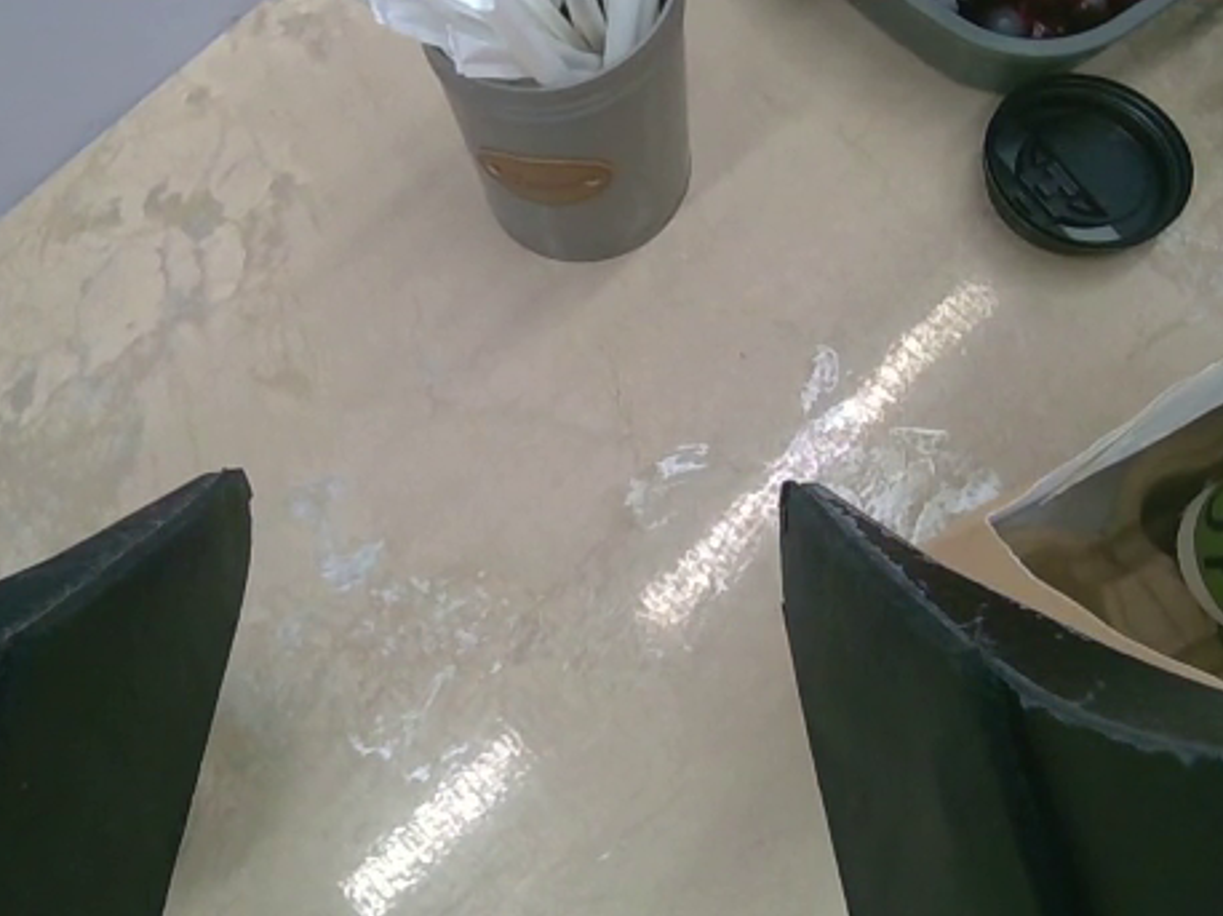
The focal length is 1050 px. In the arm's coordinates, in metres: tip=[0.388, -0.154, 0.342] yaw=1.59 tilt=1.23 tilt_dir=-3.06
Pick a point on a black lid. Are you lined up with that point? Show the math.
Black lid: pixel (1088, 164)
Spot straight below the gripper: (660, 667)
Error right in the image ≈ 0.210 m
Error up in the image ≈ 0.223 m
Image right, in the arm's axes = (cos(yaw), sin(yaw)) = (cos(1.59), sin(1.59)) = (-0.019, 1.000)
Image up, in the arm's axes = (-sin(yaw), cos(yaw)) = (-1.000, -0.019)
Move = error right × image right + error up × image up = 0.210 × (-0.019, 1.000) + 0.223 × (-1.000, -0.019) = (-0.227, 0.206) m
Goal = tip + move = (0.388, -0.154) + (-0.227, 0.206) = (0.161, 0.052) m
Length of the move = √((-0.227)² + 0.206²) = 0.307 m
Lined up (within 0.02 m)? 0.307 ≥ 0.02, so no
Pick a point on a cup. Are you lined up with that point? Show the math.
Cup: pixel (583, 161)
Spot straight below the gripper: (660, 667)
Error right in the image ≈ -0.018 m
Error up in the image ≈ 0.188 m
Image right, in the arm's axes = (cos(yaw), sin(yaw)) = (cos(1.59), sin(1.59)) = (-0.019, 1.000)
Image up, in the arm's axes = (-sin(yaw), cos(yaw)) = (-1.000, -0.019)
Move = error right × image right + error up × image up = -0.018 × (-0.019, 1.000) + 0.188 × (-1.000, -0.019) = (-0.188, -0.022) m
Goal = tip + move = (0.388, -0.154) + (-0.188, -0.022) = (0.200, -0.176) m
Length of the move = √((-0.188)² + (-0.022)²) = 0.189 m
Lined up (within 0.02 m)? 0.189 ≥ 0.02, so no
